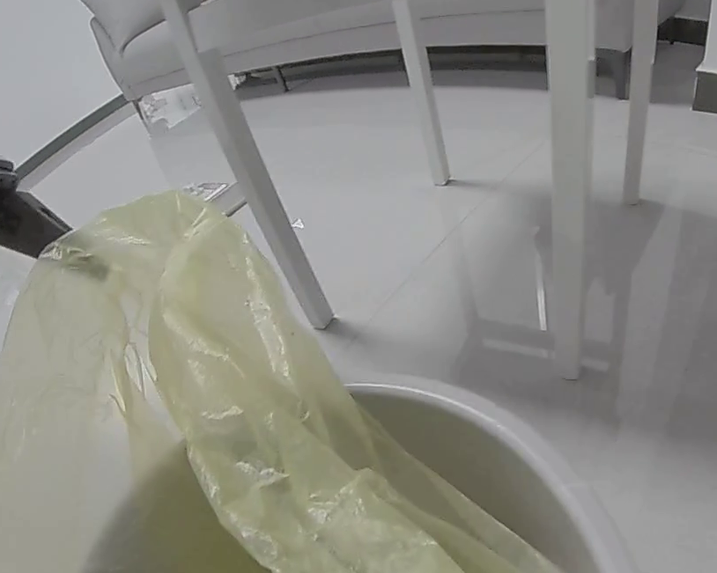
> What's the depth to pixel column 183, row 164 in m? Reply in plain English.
Roughly 1.5 m from the viewpoint.
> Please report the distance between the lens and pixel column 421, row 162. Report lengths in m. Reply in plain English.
Around 0.9 m.
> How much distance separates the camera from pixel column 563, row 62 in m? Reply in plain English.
It's 0.3 m away.
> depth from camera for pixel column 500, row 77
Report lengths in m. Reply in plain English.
About 1.3 m from the camera.
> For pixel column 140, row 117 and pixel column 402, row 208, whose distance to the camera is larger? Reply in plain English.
I think pixel column 140, row 117.
